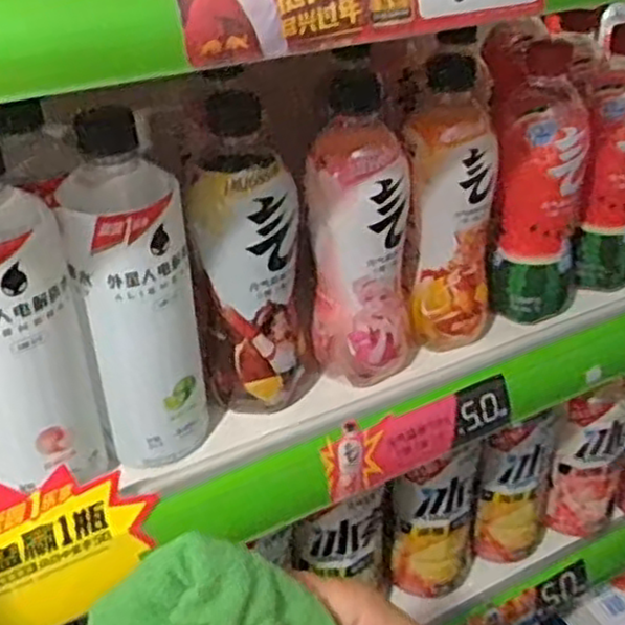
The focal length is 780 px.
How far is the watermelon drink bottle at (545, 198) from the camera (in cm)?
55.6
